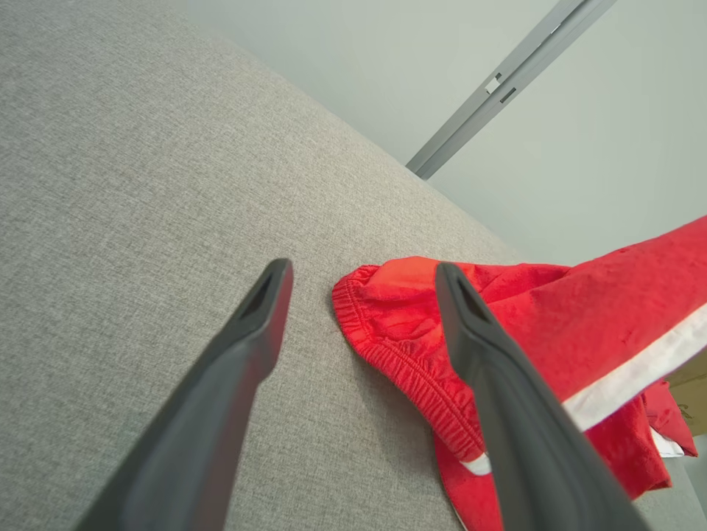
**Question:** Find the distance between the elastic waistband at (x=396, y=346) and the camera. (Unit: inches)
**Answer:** 8.2

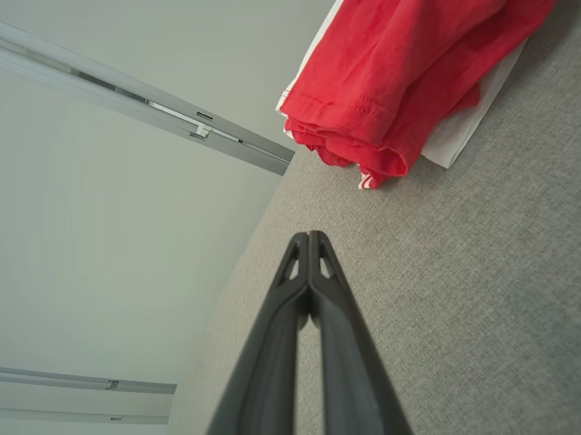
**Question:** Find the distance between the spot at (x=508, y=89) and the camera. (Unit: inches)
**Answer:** 6.7

